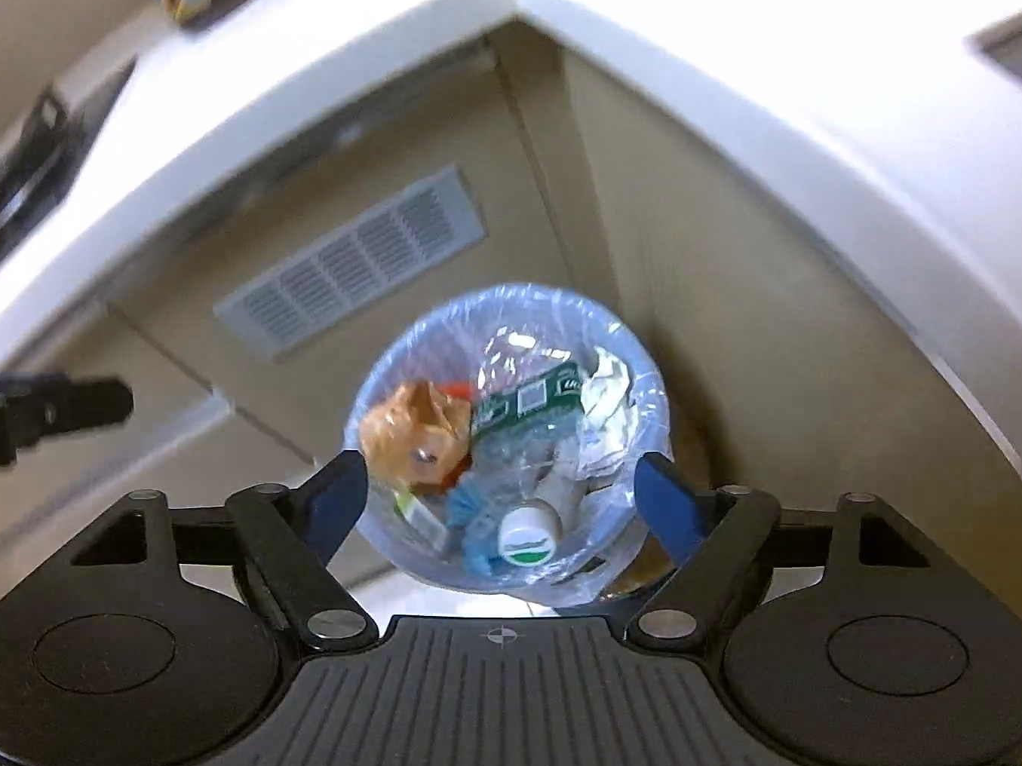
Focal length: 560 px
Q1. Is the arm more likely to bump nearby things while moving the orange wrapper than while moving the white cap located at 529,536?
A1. yes

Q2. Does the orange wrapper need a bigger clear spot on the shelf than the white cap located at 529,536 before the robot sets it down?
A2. yes

